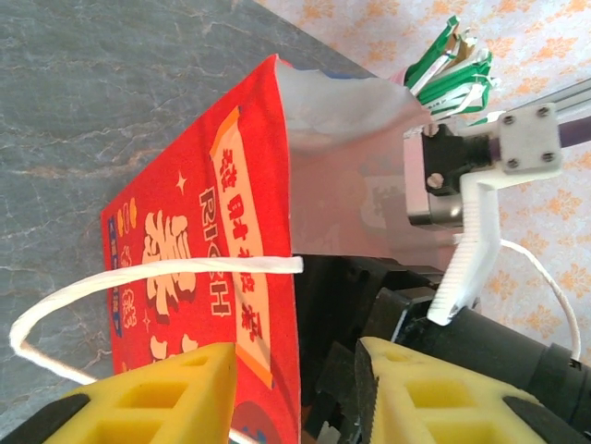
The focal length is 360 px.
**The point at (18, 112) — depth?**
307 millimetres.

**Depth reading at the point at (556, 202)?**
680 millimetres.

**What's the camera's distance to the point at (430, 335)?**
129 millimetres.

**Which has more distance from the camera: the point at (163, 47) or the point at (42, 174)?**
The point at (163, 47).

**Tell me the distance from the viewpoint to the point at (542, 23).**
547 millimetres.

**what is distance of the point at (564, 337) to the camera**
629 millimetres.

